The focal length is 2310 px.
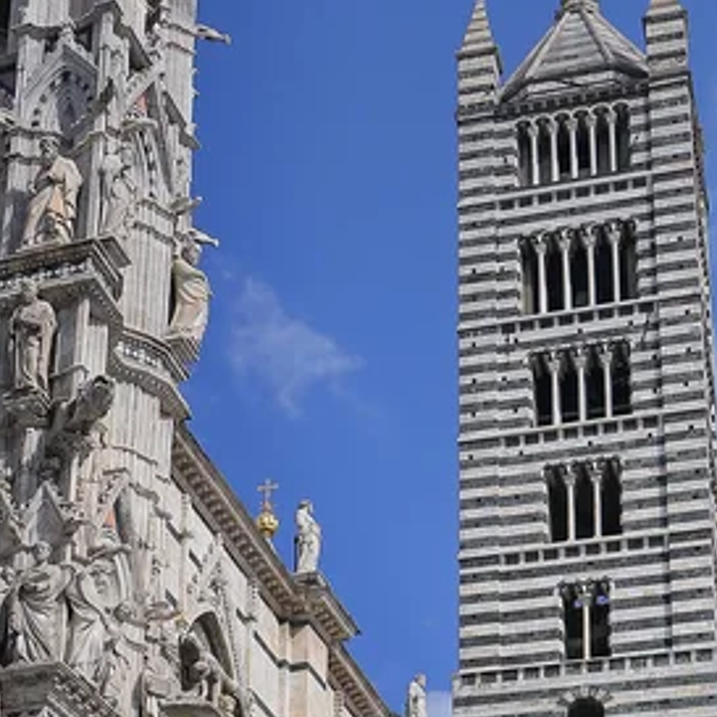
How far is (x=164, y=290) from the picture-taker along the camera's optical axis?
19.9 metres

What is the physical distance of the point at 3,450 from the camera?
59.5ft

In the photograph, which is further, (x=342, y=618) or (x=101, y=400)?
(x=342, y=618)

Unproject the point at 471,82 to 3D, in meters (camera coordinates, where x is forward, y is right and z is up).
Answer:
(47.88, 2.32, 5.69)

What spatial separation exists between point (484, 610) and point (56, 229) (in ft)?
79.6

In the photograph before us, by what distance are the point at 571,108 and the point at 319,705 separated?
23.5m

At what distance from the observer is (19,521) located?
1751 centimetres

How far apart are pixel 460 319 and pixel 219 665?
79.9ft

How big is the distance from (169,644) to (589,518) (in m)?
24.5

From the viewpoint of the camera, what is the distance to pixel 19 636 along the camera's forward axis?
17.0 meters

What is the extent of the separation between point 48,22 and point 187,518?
187 inches

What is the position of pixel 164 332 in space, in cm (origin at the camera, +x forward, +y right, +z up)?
(1970, -166, 22)

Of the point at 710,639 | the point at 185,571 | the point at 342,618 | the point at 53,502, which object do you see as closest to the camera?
the point at 53,502

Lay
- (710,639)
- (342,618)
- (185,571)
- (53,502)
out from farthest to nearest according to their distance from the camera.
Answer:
(710,639) → (342,618) → (185,571) → (53,502)

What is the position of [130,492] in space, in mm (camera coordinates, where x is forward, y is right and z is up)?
(18546, -1836, -1078)

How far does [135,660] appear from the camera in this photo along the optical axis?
18.1 meters

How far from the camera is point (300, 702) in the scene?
24637 millimetres

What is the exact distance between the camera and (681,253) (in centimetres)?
4412

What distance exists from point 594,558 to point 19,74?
23741mm

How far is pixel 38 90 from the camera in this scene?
20.0m

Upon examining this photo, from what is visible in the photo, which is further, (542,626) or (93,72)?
(542,626)

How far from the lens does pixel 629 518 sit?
42.1 m
